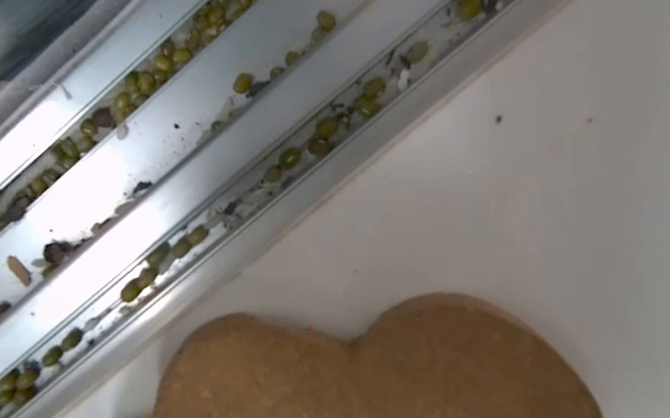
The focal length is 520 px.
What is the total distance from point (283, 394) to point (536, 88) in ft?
0.225

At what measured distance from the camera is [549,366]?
95mm

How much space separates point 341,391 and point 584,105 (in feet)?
0.212

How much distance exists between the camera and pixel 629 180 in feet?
0.314

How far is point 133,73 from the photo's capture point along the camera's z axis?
13.8 centimetres

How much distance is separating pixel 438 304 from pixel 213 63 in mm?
85

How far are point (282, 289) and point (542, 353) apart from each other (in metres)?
0.049

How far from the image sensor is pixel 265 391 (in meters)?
0.094

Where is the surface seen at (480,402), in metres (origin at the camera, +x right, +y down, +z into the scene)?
(0.026, 0.033, 0.096)

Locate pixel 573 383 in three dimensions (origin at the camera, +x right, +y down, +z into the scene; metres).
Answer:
(0.043, 0.030, 0.096)

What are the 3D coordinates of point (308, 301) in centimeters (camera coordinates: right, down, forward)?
(-0.5, 1.6, 9.9)

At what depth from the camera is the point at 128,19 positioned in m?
0.136

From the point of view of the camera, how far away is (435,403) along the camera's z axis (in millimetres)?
96

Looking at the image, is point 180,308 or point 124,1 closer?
point 180,308

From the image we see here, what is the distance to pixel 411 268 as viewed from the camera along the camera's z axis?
0.098 m

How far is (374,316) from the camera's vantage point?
3.91 inches

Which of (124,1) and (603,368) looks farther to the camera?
(124,1)

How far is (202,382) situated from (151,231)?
0.118ft

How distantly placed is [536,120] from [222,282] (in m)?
0.064

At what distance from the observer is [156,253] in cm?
12.0

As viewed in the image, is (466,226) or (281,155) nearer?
(466,226)
